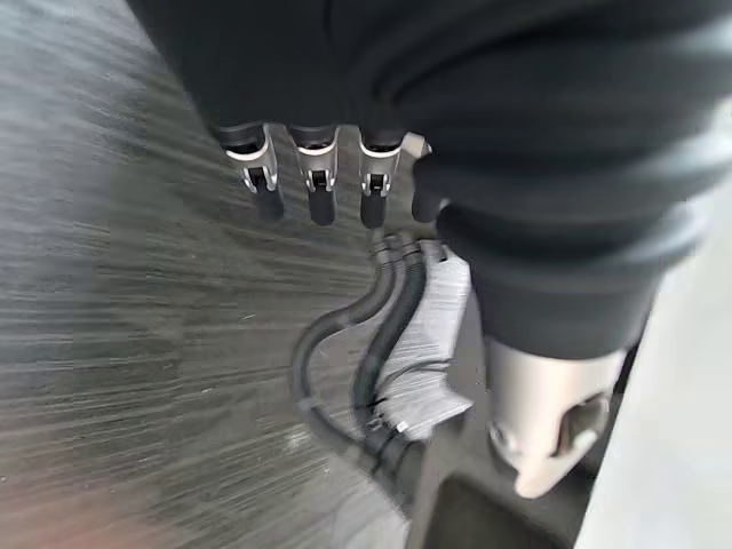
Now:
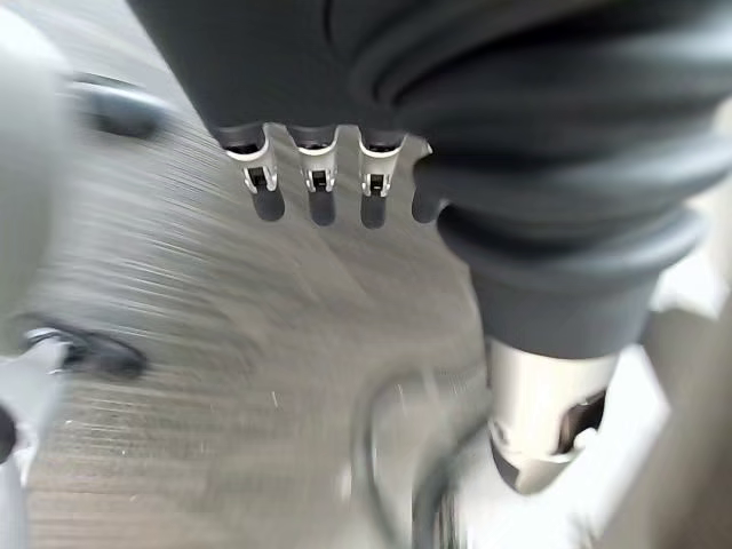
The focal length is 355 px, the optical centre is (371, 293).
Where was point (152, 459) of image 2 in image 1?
[94, 489]
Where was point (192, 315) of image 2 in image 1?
[99, 332]
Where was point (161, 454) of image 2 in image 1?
[103, 481]
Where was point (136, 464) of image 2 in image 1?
[79, 500]
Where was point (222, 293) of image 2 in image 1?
[126, 303]
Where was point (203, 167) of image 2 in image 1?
[72, 179]
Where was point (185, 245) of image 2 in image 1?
[73, 262]
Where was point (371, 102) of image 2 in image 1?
on the gripper
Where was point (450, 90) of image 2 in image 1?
on the gripper
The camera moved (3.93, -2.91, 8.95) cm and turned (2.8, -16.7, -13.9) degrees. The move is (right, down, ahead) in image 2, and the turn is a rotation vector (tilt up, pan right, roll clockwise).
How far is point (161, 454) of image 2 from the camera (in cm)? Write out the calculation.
In image 1: (103, 481)
Lens distortion: small
With the camera's turn undone = (103, 481) rotated by (-2.8, 16.7, 13.9) degrees = (203, 421)
Shift in x = 203 - 161 = 42 px
Pixels from centre = 203 - 371 = -168 px
Depth = (focal length * move right - pixels from centre * move ahead) / shift = (355 * 3.93 - (-168) * 8.95) / 42 = (1395.15 - (-1503.6)) / 42 = 2898.75 / 42 = 69.0 cm
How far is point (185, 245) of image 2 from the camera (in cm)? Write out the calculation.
In image 1: (73, 262)
Lens distortion: small
With the camera's turn undone = (73, 262) rotated by (-2.8, 16.7, 13.9) degrees = (229, 235)
Shift in x = 229 - 185 = 44 px
Pixels from centre = 229 - 371 = -142 px
Depth = (focal length * move right - pixels from centre * move ahead) / shift = (355 * 3.93 - (-142) * 8.95) / 44 = (1395.15 - (-1270.9)) / 44 = 2666.05 / 44 = 60.6 cm
